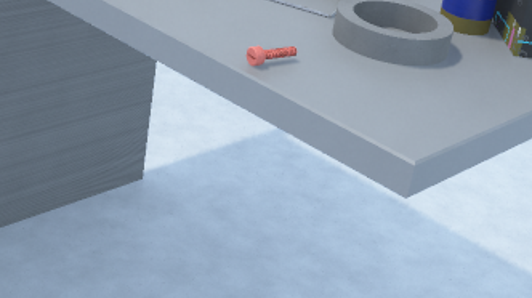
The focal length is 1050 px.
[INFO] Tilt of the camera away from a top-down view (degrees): 63
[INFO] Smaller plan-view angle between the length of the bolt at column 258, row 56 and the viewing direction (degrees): 50
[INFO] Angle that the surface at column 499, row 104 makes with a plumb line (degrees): 90
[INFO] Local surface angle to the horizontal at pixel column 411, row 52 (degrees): 90
